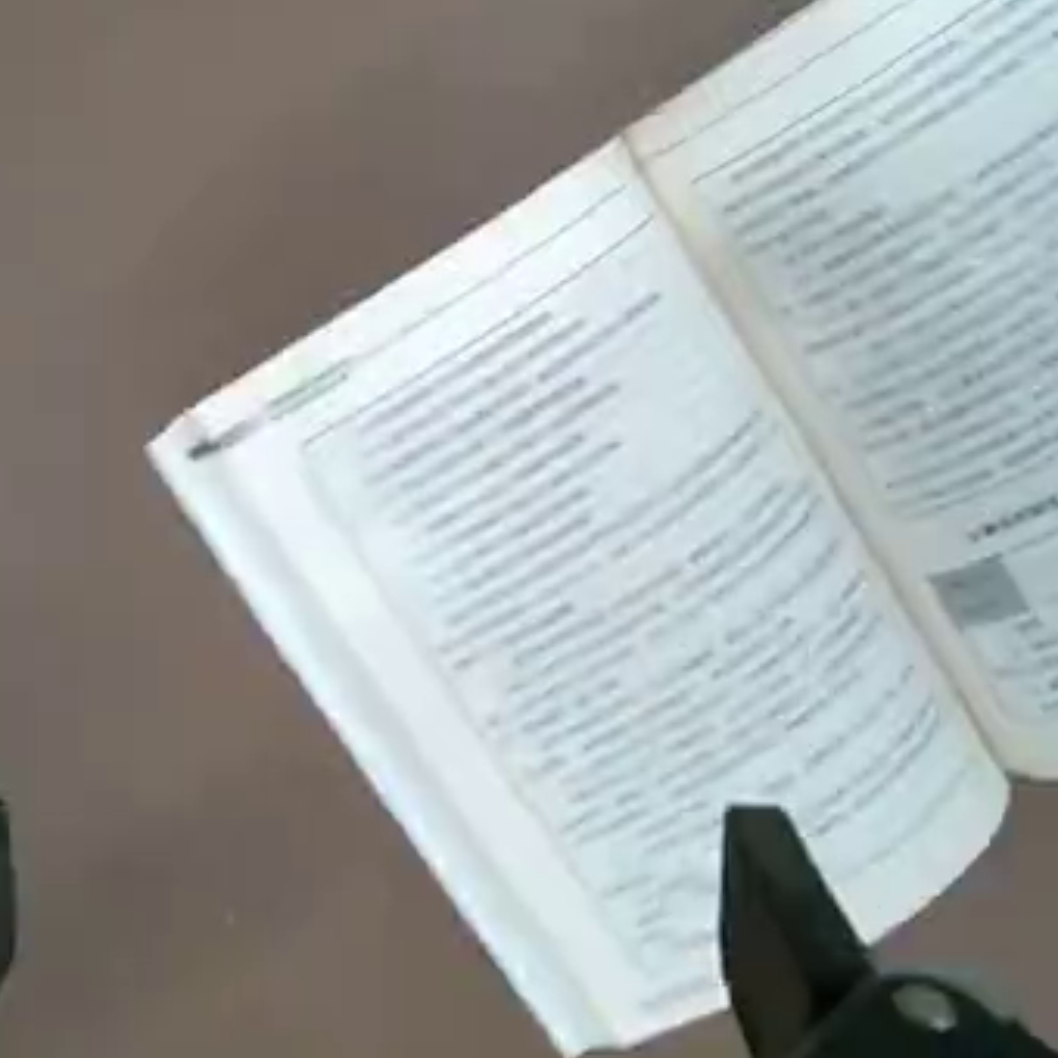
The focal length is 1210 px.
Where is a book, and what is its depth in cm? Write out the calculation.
Pixel: (919, 430)
Edges: (629, 129), (1054, 777)
Span in pixels = sqrt((1054 - 629)^2 + (777 - 129)^2) = 775 px
Actual span ≈ 24.1 cm
Distance from the camera = focal length * actual span / span in pixels = 1210 * 24.1 / 775 = 37.6 cm
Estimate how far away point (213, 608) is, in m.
0.361
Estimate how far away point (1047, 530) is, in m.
0.346
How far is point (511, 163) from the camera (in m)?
0.354
